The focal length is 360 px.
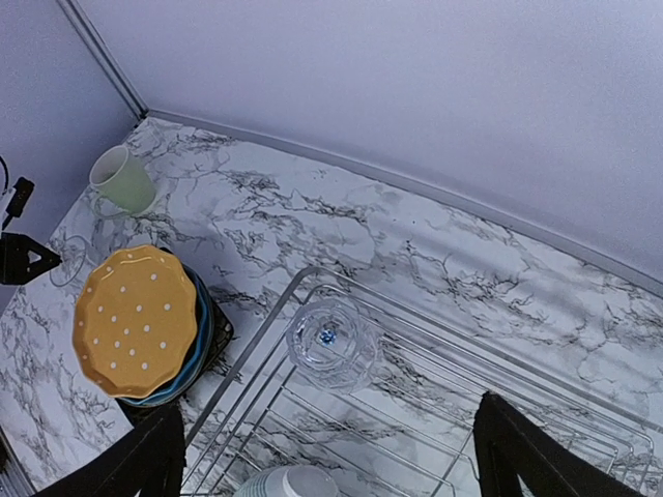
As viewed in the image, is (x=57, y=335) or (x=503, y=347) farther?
(x=57, y=335)

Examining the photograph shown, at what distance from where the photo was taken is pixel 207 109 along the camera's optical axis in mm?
627

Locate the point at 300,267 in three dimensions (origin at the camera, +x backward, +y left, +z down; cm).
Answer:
(-44.8, 2.8, 2.8)

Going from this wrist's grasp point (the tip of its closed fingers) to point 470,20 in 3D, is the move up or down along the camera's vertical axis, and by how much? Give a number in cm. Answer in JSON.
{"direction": "up", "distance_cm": 25.0}

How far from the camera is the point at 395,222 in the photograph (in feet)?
1.486

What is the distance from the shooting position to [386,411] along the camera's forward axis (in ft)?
1.136

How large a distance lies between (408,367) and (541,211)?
256mm

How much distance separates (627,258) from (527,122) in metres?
0.244

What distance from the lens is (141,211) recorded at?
22.01 inches

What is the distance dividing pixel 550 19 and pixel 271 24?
0.309 m

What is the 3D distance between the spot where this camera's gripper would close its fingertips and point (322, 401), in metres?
0.295

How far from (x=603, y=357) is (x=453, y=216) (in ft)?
0.863

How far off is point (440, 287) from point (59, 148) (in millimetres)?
790

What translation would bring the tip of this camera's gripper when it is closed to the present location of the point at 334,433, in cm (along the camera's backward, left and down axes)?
(-25.1, -0.9, 14.9)

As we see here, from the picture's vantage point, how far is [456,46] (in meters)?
0.284

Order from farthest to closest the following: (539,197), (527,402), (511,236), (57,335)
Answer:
(57,335), (511,236), (539,197), (527,402)

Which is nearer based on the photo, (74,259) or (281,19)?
(281,19)

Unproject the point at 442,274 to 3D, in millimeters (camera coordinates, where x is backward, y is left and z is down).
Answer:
(-407, -141, 35)

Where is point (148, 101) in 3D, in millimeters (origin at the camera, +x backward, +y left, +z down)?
(-724, 410, -337)

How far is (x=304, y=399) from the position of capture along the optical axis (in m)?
0.369

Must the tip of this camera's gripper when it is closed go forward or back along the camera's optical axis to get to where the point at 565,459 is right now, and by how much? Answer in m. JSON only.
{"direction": "back", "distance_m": 0.038}

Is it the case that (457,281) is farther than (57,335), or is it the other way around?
(57,335)

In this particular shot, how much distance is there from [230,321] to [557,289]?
0.406m

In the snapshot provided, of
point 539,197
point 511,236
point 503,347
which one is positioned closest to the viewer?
point 503,347

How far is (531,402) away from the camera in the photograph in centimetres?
31.5

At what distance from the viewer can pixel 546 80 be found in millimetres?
257

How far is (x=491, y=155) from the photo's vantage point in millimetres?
375
